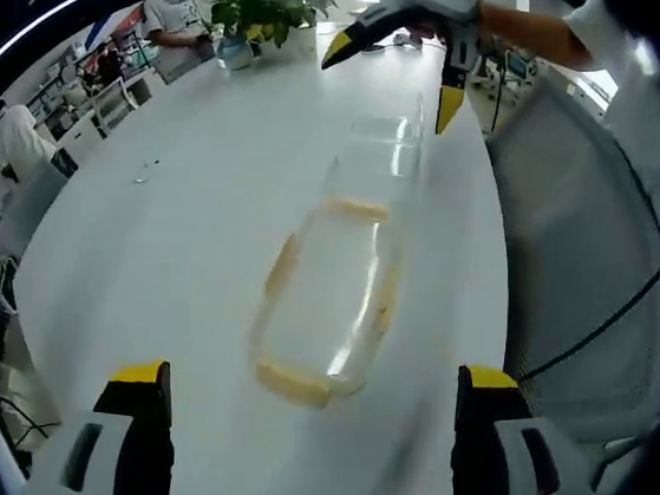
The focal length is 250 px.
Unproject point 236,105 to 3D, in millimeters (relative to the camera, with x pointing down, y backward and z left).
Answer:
(-322, -471, 206)

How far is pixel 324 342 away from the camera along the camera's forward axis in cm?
20.1

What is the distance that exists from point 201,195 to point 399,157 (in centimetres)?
28.1

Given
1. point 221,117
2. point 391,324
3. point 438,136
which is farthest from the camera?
point 221,117

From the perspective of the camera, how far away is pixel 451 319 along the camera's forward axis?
0.201m

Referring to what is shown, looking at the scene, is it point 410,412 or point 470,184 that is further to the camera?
point 470,184

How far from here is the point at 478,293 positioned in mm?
210

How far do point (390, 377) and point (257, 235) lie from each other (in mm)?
195

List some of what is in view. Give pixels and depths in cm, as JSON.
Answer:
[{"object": "bench", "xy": [180, 254], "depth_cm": 26.2}]

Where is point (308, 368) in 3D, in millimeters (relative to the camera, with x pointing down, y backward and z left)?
(100, -190, 17)

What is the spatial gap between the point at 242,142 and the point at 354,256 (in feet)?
0.931

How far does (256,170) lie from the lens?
327 mm

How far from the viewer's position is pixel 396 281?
0.740 ft

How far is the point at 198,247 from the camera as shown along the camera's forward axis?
0.265 m

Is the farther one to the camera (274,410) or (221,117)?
(221,117)

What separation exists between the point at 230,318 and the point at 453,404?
217mm

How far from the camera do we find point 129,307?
227 millimetres

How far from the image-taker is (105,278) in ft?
0.832
